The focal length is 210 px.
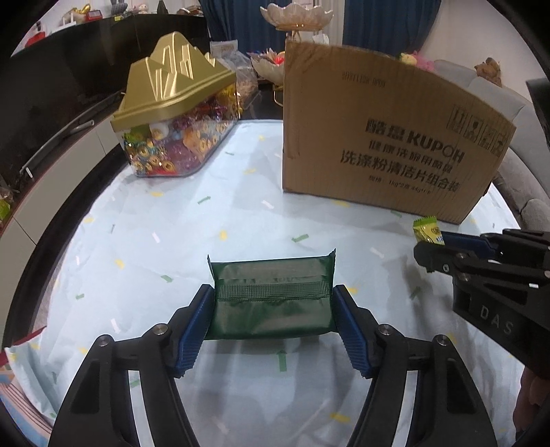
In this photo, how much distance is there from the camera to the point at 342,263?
164 mm

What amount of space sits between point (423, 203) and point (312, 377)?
195mm

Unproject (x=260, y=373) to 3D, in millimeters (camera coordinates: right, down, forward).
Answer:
(-8, 89, 114)

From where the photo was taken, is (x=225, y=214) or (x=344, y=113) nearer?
(x=344, y=113)

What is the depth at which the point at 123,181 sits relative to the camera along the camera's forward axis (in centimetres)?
24.5

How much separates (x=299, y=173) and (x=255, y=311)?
136 millimetres

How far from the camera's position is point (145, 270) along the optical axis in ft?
0.528

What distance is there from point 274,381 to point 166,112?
0.254 m

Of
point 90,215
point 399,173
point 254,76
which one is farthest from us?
point 254,76

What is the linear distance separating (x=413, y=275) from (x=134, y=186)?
1.093 ft

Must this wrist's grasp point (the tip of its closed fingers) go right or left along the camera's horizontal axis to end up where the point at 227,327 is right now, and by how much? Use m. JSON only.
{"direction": "left", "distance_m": 0.024}

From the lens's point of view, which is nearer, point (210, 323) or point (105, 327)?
point (210, 323)

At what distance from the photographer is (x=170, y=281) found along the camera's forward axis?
0.155 meters

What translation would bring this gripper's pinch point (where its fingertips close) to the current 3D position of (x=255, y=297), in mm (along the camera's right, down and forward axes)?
(-9, -1, -22)

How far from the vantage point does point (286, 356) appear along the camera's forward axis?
0.121 metres

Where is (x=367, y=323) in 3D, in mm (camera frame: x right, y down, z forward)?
(40, 38, 78)

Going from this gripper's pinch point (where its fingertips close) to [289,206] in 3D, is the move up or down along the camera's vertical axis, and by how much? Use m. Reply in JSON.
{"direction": "up", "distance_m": 0.061}

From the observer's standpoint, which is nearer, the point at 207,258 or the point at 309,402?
the point at 309,402

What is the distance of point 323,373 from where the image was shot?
4.40 inches

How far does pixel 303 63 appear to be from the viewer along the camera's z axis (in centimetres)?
11.2

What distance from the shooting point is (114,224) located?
0.644 feet

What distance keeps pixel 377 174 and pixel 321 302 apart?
13.3cm

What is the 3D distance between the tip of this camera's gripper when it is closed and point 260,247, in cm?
5.1

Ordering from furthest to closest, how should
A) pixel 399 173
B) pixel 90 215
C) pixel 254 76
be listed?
pixel 254 76, pixel 90 215, pixel 399 173

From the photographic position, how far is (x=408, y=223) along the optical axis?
18.9 centimetres

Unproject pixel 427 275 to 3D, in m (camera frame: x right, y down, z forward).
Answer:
(0.139, 0.038, 0.151)

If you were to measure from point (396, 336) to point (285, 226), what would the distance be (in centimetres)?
13.7
